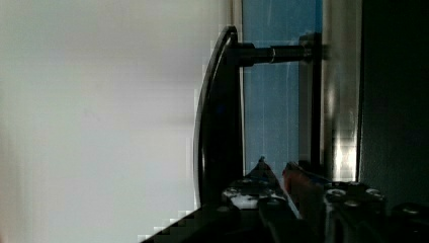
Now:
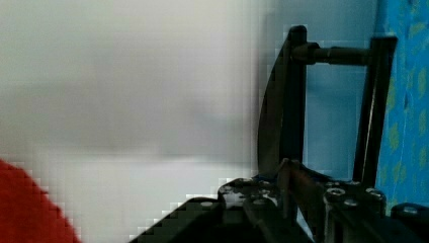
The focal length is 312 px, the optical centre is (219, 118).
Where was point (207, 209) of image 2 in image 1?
on the gripper
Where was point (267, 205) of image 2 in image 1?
on the gripper
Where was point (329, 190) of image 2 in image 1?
on the gripper
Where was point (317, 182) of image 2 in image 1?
on the gripper
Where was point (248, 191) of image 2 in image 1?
on the gripper
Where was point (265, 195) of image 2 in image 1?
on the gripper
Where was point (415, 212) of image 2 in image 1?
on the gripper
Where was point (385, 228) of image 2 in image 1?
on the gripper
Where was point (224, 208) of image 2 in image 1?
on the gripper
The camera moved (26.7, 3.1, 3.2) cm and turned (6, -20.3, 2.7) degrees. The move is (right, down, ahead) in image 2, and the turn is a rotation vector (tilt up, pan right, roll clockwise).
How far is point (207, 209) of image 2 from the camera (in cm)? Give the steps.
Match in image 1: it moves with the camera, so can't triangulate
Estimated depth ~ 10.5 cm
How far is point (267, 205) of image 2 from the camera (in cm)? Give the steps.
Match in image 1: it moves with the camera, so can't triangulate
Estimated depth ~ 10.9 cm
